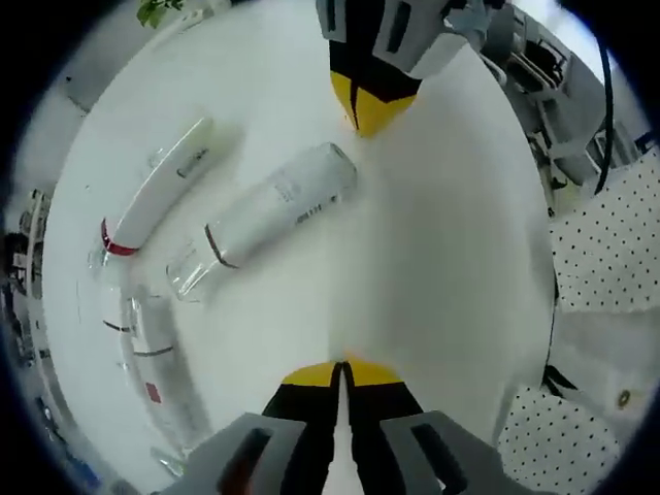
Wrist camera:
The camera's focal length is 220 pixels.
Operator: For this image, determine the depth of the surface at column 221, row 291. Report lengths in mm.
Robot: 126 mm
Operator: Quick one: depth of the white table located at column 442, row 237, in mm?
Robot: 127 mm
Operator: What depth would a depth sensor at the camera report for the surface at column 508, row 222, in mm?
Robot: 128 mm
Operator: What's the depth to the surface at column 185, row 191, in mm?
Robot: 134 mm
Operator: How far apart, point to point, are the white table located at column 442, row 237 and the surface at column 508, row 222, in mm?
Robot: 65 mm
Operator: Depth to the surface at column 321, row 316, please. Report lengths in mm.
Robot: 124 mm
